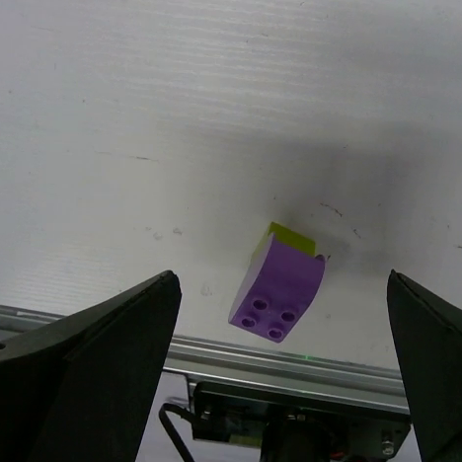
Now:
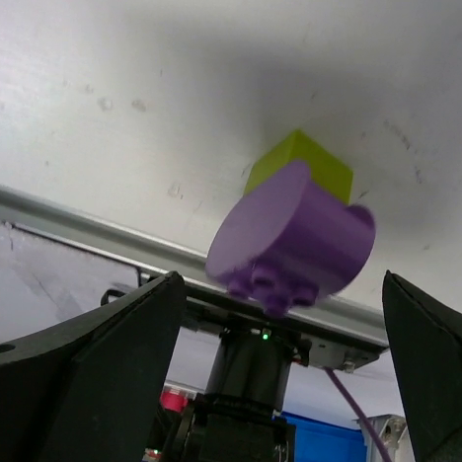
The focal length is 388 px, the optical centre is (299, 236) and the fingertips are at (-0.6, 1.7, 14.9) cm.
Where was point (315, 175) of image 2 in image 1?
[285, 243]
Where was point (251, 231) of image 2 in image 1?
[249, 283]
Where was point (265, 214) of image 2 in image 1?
[255, 270]
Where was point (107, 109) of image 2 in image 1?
[157, 239]
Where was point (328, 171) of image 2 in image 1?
[295, 241]
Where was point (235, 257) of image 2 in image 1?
[242, 300]
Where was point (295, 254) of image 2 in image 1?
[273, 283]
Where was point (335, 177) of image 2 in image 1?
[301, 243]
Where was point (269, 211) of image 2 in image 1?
[257, 266]
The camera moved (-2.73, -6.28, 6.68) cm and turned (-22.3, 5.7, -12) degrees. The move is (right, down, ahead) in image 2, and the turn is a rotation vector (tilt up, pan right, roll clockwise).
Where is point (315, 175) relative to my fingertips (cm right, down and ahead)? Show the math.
In image 1: (285, 243)
Lens distortion: small
Corrected for the turn = (285, 243) rotated by (22.3, -5.7, 12) degrees = (259, 78)
Shift in y = 78 - 175 = -97 px
Pixels from centre = 78 - 236 = -158 px
Depth = (focal length × move down - pixels from centre × move ahead) / shift = (388 × (-6.28) - (-158) × 6.68) / (-97) = (-2436.64 - (-1055.44)) / (-97) = -1381.2 / (-97) = 14.2 cm
Right of the camera = (x - centre x) × depth / focal length = (315 - 299) × 14.2 / 388 = 0.6 cm
Down from the camera = (y - centre y) × depth / focal length = (175 - 236) × 14.2 / 388 = -2.2 cm
From the fingertips = (right, down, depth) - fingertips = (0.6, -2.2, 14.2) - (-0.6, 1.7, 14.9) = (1.2, -3.9, -0.7) cm
Would the fingertips close on that exact spot? no
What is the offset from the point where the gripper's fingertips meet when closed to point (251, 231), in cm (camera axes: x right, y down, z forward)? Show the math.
In image 1: (249, 283)
Lens distortion: small
Corrected for the turn = (249, 283) rotated by (22.3, -5.7, 12) degrees = (214, 113)
Shift in y = 113 - 231 = -118 px
Pixels from centre = 113 - 236 = -123 px
Depth = (focal length × move down - pixels from centre × move ahead) / shift = (388 × (-6.28) - (-123) × 6.68) / (-118) = (-2436.64 - (-821.64)) / (-118) = -1615 / (-118) = 13.7 cm
Right of the camera = (x - centre x) × depth / focal length = (251 - 299) × 13.7 / 388 = -1.7 cm
Down from the camera = (y - centre y) × depth / focal length = (231 - 236) × 13.7 / 388 = -0.2 cm
From the fingertips = (right, down, depth) - fingertips = (-1.7, -0.2, 13.7) - (-0.6, 1.7, 14.9) = (-1.1, -1.9, -1.2) cm
Would the fingertips close on that exact spot? no
